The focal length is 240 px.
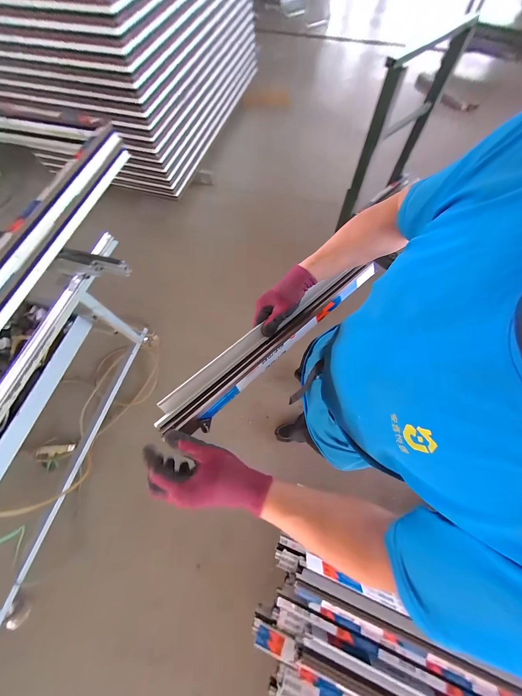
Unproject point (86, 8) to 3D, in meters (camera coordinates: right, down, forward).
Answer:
(-0.974, -1.891, 1.308)

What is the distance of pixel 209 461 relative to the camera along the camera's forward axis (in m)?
0.34

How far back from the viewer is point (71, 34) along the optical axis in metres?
1.39

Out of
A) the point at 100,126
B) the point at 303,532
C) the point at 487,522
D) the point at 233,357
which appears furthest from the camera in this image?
the point at 100,126

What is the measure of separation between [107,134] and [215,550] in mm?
1969

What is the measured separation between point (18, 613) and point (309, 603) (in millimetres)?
1404

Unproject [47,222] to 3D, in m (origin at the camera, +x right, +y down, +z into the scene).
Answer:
(-0.774, -0.455, 0.850)

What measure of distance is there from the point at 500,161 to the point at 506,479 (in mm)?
274

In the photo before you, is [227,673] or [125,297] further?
[125,297]

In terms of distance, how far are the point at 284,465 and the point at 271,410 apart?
0.31 meters

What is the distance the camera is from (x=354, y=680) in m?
0.78

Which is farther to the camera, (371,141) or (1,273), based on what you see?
(371,141)

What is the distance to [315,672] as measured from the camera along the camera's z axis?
79.5 cm

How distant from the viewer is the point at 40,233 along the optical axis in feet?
2.74

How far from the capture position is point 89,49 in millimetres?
1374

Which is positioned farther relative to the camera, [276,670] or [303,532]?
[276,670]

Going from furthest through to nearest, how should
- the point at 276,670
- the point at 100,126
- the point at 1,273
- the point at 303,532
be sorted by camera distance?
1. the point at 100,126
2. the point at 276,670
3. the point at 1,273
4. the point at 303,532

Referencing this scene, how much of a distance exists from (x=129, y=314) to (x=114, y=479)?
3.322 ft

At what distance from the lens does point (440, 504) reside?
0.760 ft

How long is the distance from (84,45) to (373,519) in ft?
8.46

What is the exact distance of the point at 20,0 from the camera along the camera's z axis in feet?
4.72

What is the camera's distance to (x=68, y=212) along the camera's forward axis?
888mm

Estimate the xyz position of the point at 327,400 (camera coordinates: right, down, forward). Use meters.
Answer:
(0.134, 0.105, 0.471)
